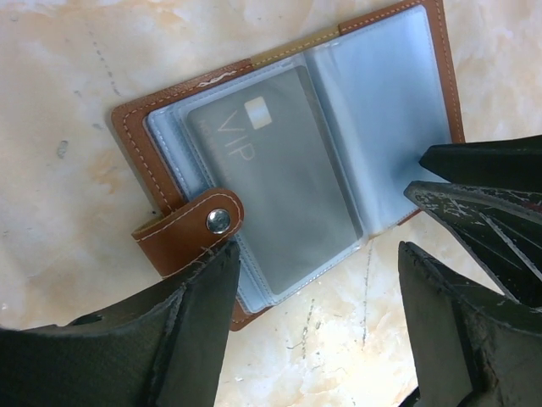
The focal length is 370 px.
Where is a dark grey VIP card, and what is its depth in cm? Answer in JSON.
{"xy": [262, 143], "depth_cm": 15.0}
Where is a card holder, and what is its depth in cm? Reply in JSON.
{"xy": [302, 127], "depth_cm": 15.8}
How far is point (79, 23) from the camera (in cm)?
12.0
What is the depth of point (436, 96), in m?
0.19
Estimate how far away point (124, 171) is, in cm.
13.4
